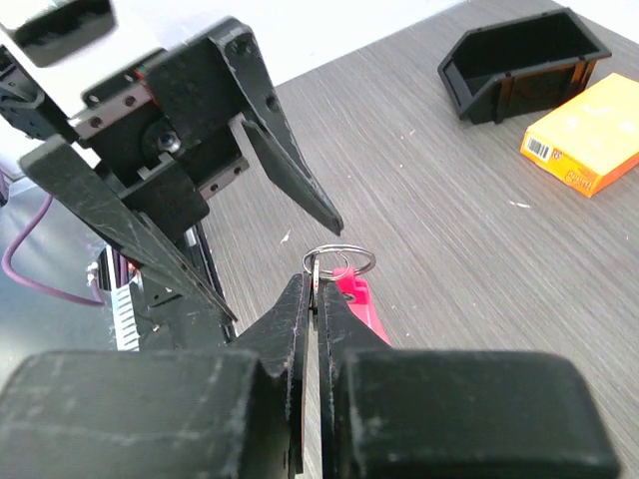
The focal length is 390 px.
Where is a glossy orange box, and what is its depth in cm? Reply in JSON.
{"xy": [584, 142], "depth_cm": 44.5}
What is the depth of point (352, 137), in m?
0.587
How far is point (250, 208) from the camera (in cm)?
55.1
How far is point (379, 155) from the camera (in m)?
0.556
